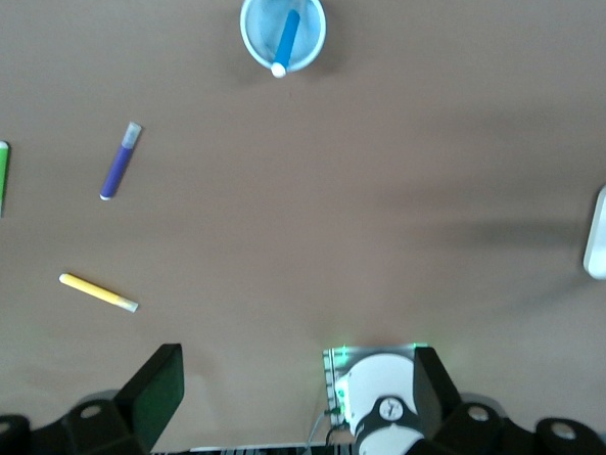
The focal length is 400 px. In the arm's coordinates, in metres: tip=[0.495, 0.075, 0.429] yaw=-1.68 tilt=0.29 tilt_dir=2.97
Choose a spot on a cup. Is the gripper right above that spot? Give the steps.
Cup: pixel (259, 12)
Where the gripper would land: (323, 132)
Gap right in the image ~ -0.074 m
Gap up in the image ~ 0.153 m
Image right, in the arm's axes = (cos(yaw), sin(yaw)) = (cos(-1.68), sin(-1.68)) = (-0.109, -0.994)
Image up, in the arm's axes = (-sin(yaw), cos(yaw)) = (0.994, -0.109)
Move = gap right * image right + gap up * image up = -0.074 * (-0.109, -0.994) + 0.153 * (0.994, -0.109) = (0.160, 0.057) m
Goal = tip + move = (0.495, 0.075) + (0.160, 0.057) = (0.655, 0.132) m
Length of the move = sqrt(0.160**2 + 0.057**2) = 0.170 m
Lined up (within 0.02 m)? 0.170 >= 0.02, so no
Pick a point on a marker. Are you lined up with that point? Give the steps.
Marker: pixel (286, 38)
Where the gripper would land: (323, 132)
Gap right in the image ~ -0.038 m
Gap up in the image ~ 0.124 m
Image right, in the arm's axes = (cos(yaw), sin(yaw)) = (cos(-1.68), sin(-1.68)) = (-0.109, -0.994)
Image up, in the arm's axes = (-sin(yaw), cos(yaw)) = (0.994, -0.109)
Move = gap right * image right + gap up * image up = -0.038 * (-0.109, -0.994) + 0.124 * (0.994, -0.109) = (0.127, 0.024) m
Goal = tip + move = (0.495, 0.075) + (0.127, 0.024) = (0.622, 0.099) m
Length of the move = sqrt(0.127**2 + 0.024**2) = 0.129 m
Lined up (within 0.02 m)? 0.129 >= 0.02, so no
